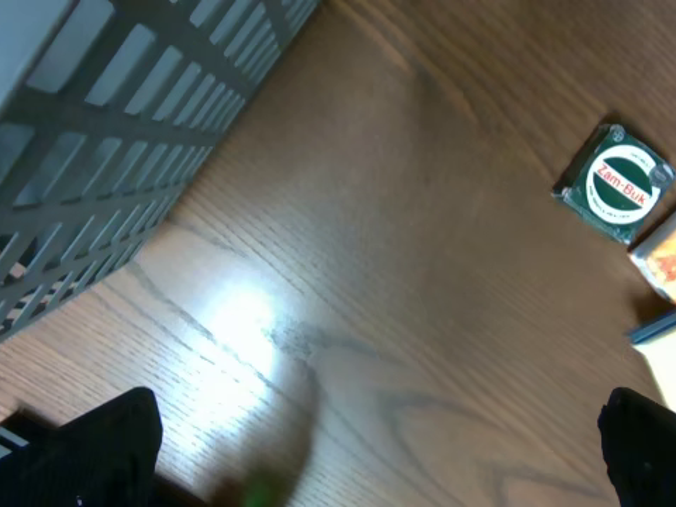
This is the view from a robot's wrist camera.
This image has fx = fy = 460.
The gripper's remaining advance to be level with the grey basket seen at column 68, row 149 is 70 millimeters.
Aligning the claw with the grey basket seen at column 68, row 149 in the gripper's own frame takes 95 millimeters left and 40 millimeters up.
